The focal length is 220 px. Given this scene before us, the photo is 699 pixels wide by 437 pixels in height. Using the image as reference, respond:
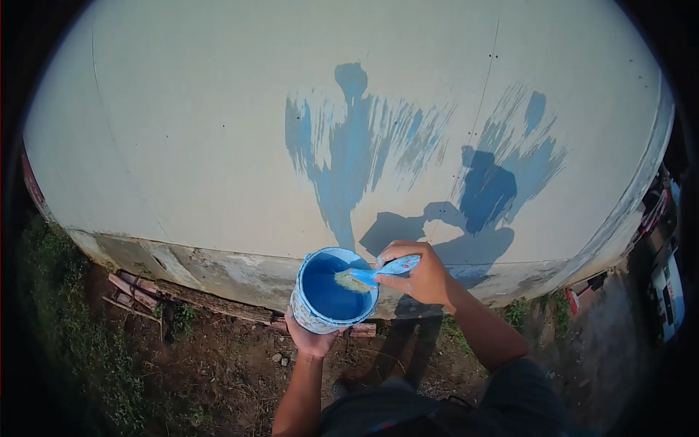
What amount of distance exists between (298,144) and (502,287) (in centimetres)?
136.2

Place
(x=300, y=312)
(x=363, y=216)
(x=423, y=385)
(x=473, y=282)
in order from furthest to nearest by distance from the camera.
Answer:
(x=423, y=385), (x=473, y=282), (x=363, y=216), (x=300, y=312)

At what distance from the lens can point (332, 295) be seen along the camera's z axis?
0.489m

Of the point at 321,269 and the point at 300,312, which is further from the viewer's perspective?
the point at 321,269

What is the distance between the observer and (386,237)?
0.785 metres

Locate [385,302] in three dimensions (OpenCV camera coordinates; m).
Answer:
(0.183, 0.443, 1.225)

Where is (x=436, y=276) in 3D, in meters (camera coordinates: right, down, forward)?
(0.123, 0.077, 0.315)

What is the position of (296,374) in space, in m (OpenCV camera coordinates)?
(-0.126, 0.328, 0.401)

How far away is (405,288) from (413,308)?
1.142m

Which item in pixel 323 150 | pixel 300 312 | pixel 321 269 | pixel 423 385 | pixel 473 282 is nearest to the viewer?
pixel 300 312

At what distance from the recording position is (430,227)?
2.448 feet

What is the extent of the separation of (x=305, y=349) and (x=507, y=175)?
74.2cm

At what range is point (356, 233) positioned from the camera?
0.772 metres

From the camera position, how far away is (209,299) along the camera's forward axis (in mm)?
1310

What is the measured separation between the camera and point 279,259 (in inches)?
36.22

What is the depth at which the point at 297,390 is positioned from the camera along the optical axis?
367 millimetres

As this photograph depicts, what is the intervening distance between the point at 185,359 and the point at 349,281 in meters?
1.723

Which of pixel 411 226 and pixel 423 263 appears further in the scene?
pixel 411 226

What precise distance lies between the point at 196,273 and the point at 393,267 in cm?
132.6

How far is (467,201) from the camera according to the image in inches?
25.81

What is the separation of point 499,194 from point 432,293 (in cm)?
51.4

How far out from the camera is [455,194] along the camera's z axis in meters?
0.637

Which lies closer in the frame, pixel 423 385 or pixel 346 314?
pixel 346 314
